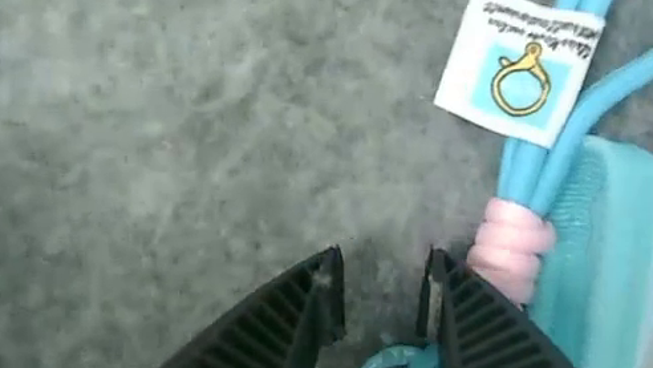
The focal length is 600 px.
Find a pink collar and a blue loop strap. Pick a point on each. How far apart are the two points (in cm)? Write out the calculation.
Pink collar: pixel (508, 247), depth ~ 12.4 cm
Blue loop strap: pixel (648, 16), depth ~ 14.1 cm
Difference across the image ~ 6.3 cm
Depth difference = 14.1 - 12.4 = 1.7 cm
Total distance = sqrt(difference across the image**2 + depth difference**2) = sqrt(6.3**2 + 1.7**2) = 6.5 cm
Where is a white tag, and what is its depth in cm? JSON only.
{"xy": [518, 61], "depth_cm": 12.8}
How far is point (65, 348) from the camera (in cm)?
12.2
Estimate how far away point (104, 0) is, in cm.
12.4
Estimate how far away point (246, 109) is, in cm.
12.8
